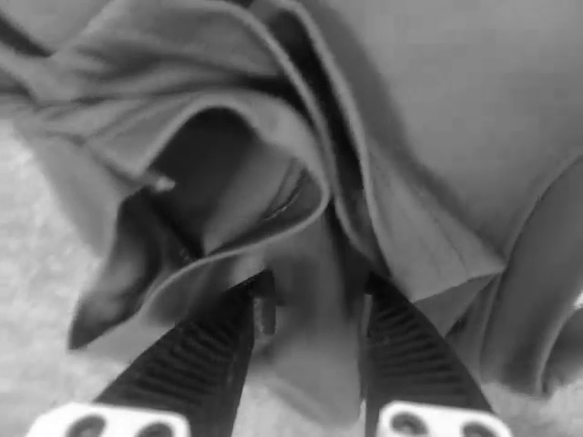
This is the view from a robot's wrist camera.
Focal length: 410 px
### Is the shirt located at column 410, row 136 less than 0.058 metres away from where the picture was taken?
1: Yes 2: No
2: No

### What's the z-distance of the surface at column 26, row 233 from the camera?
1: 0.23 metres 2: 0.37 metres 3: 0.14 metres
3: 0.14 metres

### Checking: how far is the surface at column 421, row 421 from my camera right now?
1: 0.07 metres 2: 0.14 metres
1: 0.07 metres

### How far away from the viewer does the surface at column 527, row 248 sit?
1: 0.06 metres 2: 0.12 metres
2: 0.12 metres

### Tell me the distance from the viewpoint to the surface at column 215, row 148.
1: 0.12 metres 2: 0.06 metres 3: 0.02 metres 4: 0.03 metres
1: 0.12 metres

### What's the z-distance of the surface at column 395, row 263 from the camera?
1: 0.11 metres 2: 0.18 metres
1: 0.11 metres

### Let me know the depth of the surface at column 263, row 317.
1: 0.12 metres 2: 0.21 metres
1: 0.12 metres

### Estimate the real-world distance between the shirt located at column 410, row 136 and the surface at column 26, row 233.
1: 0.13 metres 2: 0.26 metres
1: 0.13 metres

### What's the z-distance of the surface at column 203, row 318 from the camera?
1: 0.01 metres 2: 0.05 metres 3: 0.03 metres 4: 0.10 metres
4: 0.10 metres

